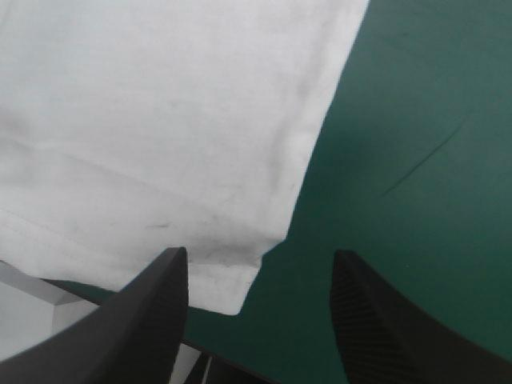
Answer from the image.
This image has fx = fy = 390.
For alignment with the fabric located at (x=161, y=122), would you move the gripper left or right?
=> Left.
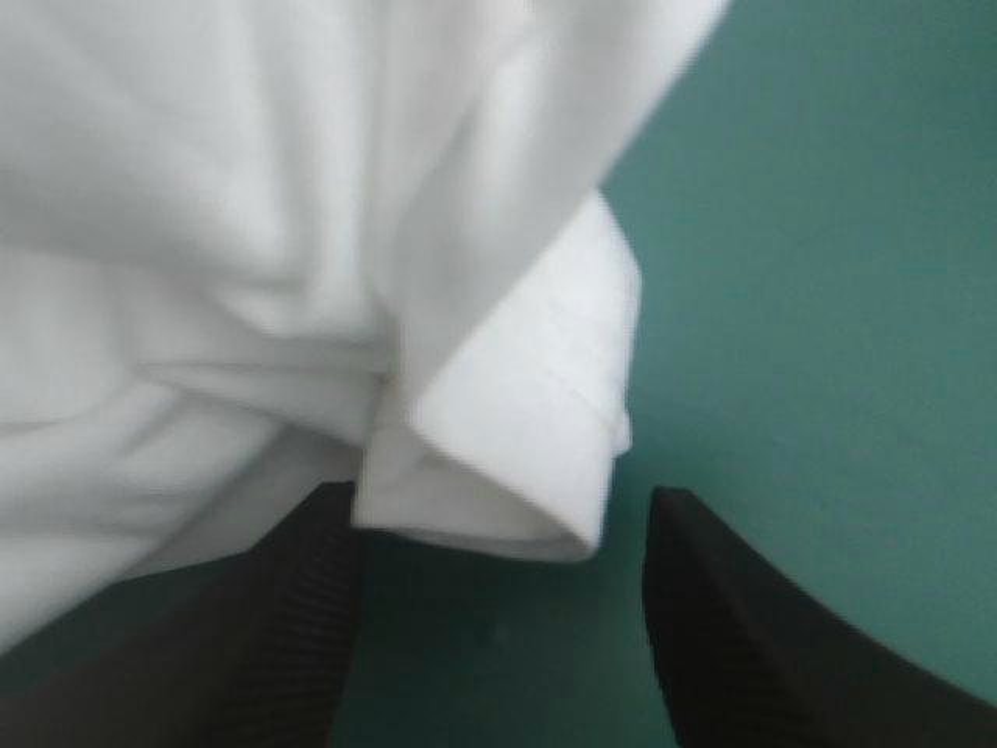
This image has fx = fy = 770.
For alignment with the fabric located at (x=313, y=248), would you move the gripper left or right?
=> Left.
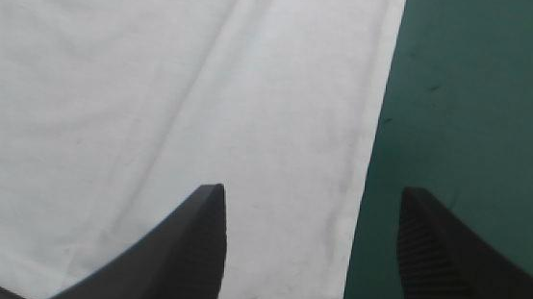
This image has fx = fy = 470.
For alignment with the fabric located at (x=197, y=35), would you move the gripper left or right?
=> Left.
